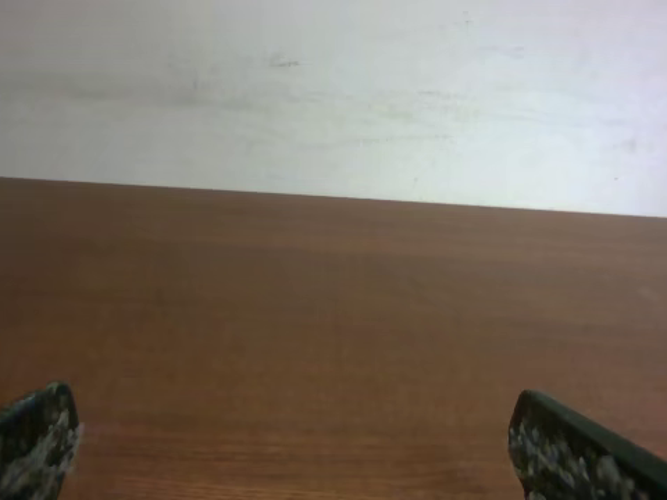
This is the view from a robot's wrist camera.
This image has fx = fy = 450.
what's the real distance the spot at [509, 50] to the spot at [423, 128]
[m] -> 0.130 m
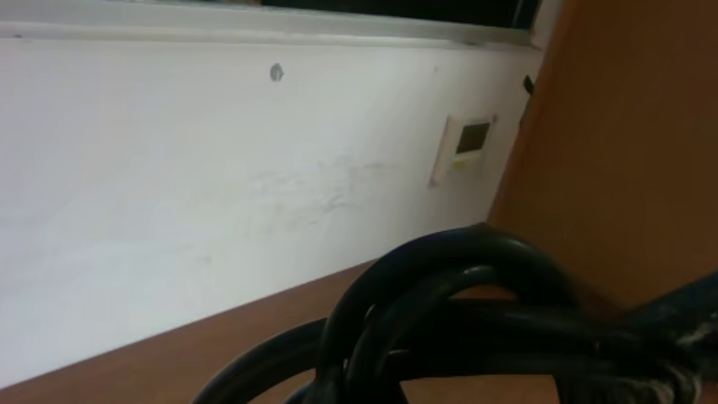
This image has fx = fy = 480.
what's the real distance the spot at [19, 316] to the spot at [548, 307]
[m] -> 0.556 m
